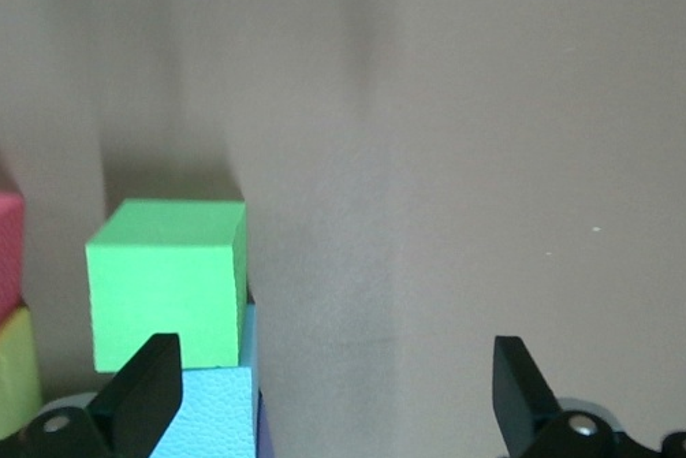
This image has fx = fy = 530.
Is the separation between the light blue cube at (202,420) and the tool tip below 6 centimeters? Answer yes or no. No
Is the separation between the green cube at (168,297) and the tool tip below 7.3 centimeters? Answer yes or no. No
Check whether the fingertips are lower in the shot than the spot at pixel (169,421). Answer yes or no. No
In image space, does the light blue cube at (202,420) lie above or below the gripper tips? Below
